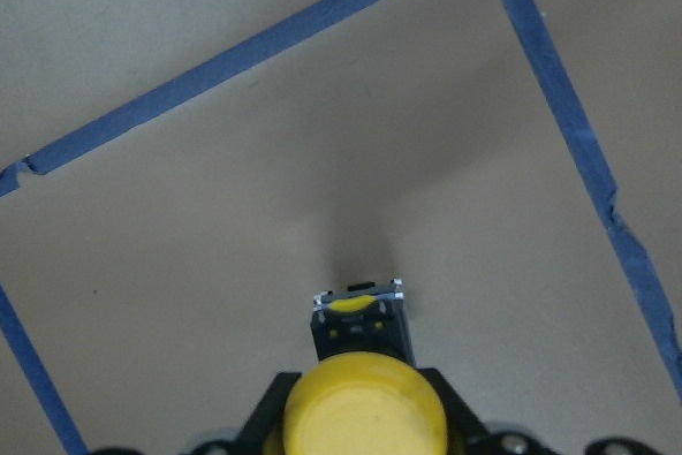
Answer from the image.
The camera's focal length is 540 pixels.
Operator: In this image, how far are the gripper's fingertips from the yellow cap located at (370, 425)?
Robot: Roughly 1.0 in
